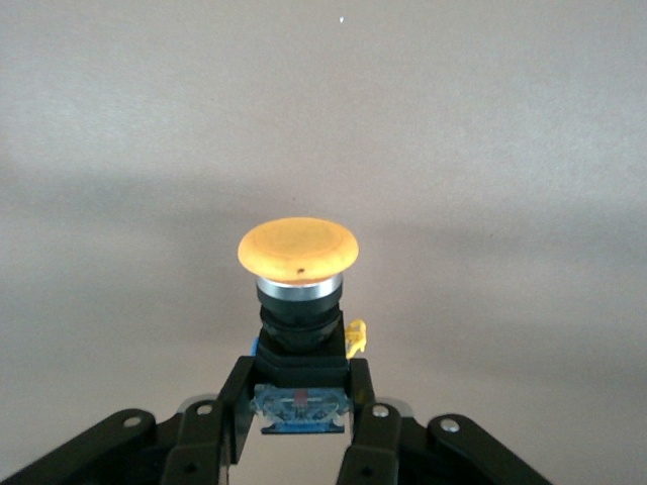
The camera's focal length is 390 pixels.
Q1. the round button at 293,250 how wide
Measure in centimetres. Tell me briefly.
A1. Close to 3.7 cm.

